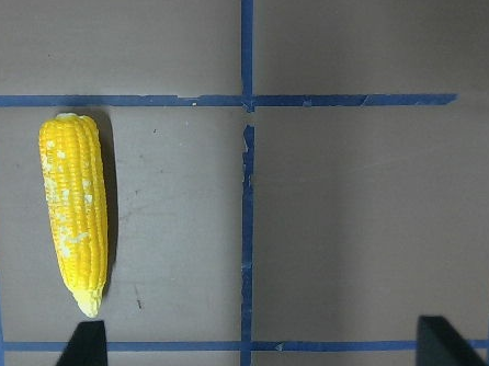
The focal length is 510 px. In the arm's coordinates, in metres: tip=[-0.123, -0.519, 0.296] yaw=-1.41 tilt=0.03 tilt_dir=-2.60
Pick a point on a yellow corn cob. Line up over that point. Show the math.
Yellow corn cob: pixel (69, 147)
Where the gripper would land: (230, 165)
Gap right in the image ≈ -0.137 m
Gap up in the image ≈ 0.024 m
Image right, in the arm's axes = (cos(yaw), sin(yaw)) = (cos(-1.41), sin(-1.41)) = (0.160, -0.987)
Image up, in the arm's axes = (-sin(yaw), cos(yaw)) = (0.987, 0.160)
Move = gap right · image right + gap up · image up = -0.137 · (0.160, -0.987) + 0.024 · (0.987, 0.160) = (0.002, 0.139) m
Target = tip + move = (-0.123, -0.519) + (0.002, 0.139) = (-0.121, -0.380) m
Length of the move = √(0.002² + 0.139²) = 0.139 m
Lined up to begin with (within 0.02 m)? 0.139 ≥ 0.02, so no
